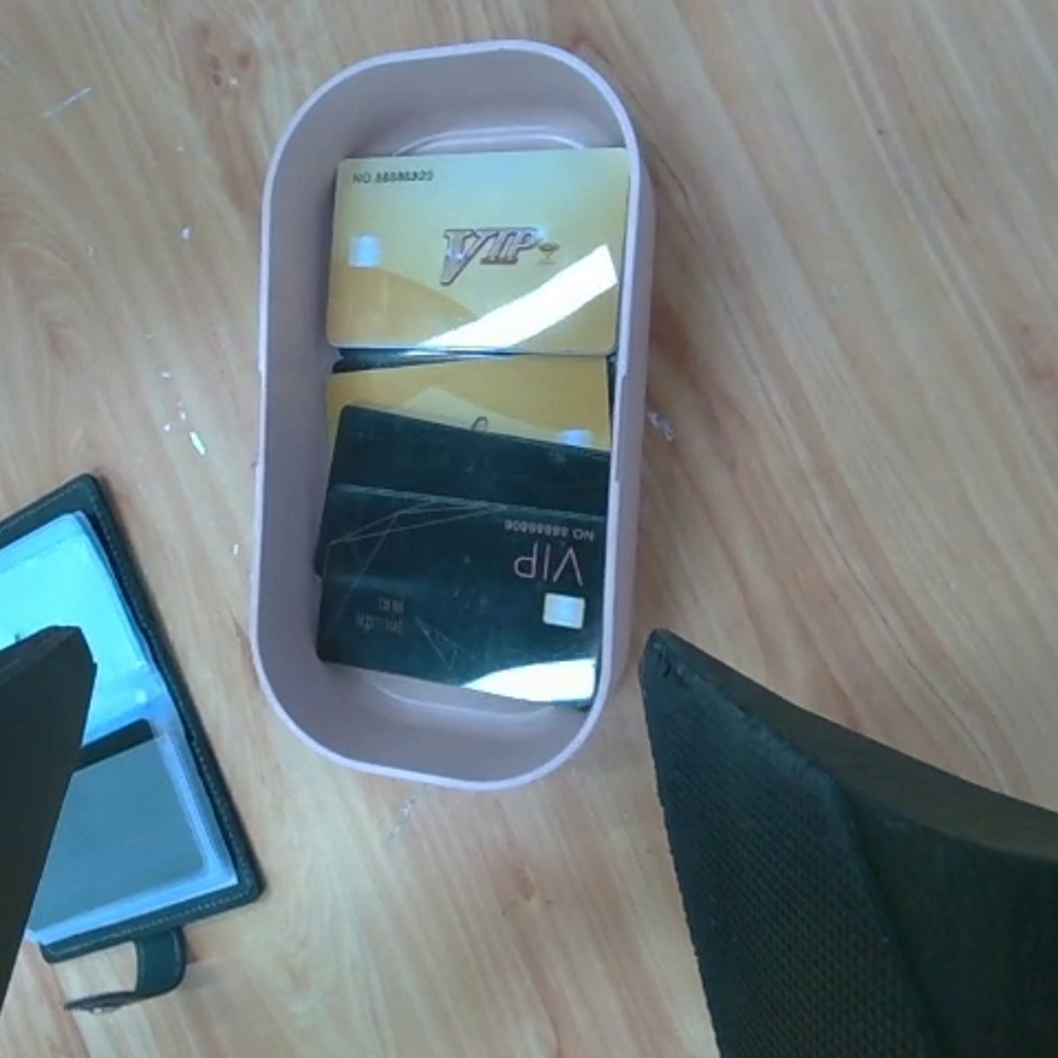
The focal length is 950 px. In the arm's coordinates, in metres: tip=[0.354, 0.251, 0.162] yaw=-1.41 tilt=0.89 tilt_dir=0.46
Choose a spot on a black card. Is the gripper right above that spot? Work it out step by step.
Black card: pixel (461, 578)
Going straight down, the gripper lands at: (528, 582)
Offset right in the picture ≈ -0.020 m
Offset up in the picture ≈ 0.000 m
Picture right, in the arm's axes = (cos(yaw), sin(yaw)) = (cos(-1.41), sin(-1.41)) = (0.160, -0.987)
Picture up, in the arm's axes = (-sin(yaw), cos(yaw)) = (0.987, 0.160)
Move = offset right · picture right + offset up · picture up = -0.020 · (0.160, -0.987) + 0.000 · (0.987, 0.160) = (-0.003, 0.020) m
Goal = tip + move = (0.354, 0.251) + (-0.003, 0.020) = (0.351, 0.271) m
Length of the move = √((-0.003)² + 0.020²) = 0.02022 m
Lined up (within 0.02 m)? 0.02022 ≥ 0.02, so no
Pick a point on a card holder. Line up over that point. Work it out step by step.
Card holder: pixel (144, 761)
Going straight down, the gripper lands at: (528, 582)
Offset right in the picture ≈ -0.135 m
Offset up in the picture ≈ -0.066 m
Picture right, in the arm's axes = (cos(yaw), sin(yaw)) = (cos(-1.41), sin(-1.41)) = (0.160, -0.987)
Picture up, in the arm's axes = (-sin(yaw), cos(yaw)) = (0.987, 0.160)
Move = offset right · picture right + offset up · picture up = -0.135 · (0.160, -0.987) + (-0.066) · (0.987, 0.160) = (-0.087, 0.123) m
Goal = tip + move = (0.354, 0.251) + (-0.087, 0.123) = (0.267, 0.374) m
Length of the move = √((-0.087)² + 0.123²) = 0.151 m
Lined up before moving (within 0.02 m)? 0.151 ≥ 0.02, so no
